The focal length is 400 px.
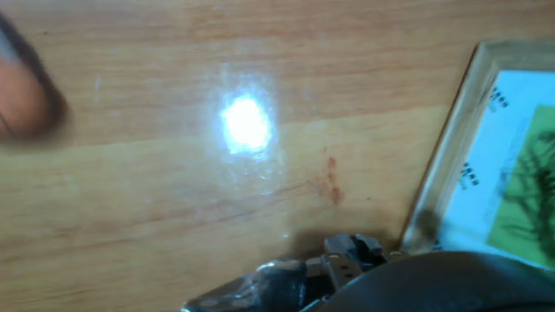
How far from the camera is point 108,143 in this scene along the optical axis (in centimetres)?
41.2

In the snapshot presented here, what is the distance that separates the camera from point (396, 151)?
1.383 feet

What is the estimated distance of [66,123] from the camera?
16.21 inches

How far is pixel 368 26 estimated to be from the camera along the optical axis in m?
0.428

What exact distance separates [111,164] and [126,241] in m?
0.080

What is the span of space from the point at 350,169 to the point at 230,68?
0.166 meters

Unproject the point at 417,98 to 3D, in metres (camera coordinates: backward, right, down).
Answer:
(-0.425, 0.150, -0.062)

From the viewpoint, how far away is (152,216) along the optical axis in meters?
0.410

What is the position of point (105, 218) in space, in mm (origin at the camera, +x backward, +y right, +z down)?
(-409, -176, 64)

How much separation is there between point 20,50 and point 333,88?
327mm

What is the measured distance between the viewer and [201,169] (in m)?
0.414

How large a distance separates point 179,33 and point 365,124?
219mm

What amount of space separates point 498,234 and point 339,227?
14.7 centimetres

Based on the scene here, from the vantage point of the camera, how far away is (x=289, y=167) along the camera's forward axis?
41.7cm

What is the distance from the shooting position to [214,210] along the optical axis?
1.353 ft

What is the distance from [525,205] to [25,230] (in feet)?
1.563

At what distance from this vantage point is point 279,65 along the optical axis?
1.386 feet

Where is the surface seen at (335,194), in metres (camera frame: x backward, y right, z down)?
(-0.417, 0.062, 0.041)
